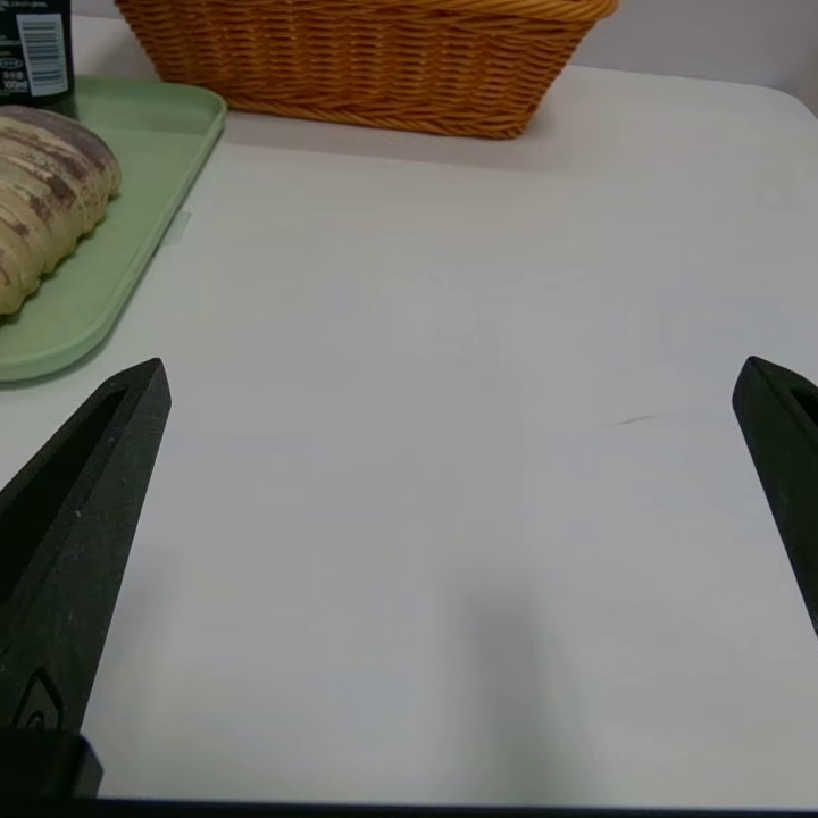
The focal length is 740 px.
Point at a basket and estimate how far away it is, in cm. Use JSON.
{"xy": [442, 66], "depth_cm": 41.4}
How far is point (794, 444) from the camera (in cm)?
10.0
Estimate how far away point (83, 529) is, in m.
0.086
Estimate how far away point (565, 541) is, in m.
0.232
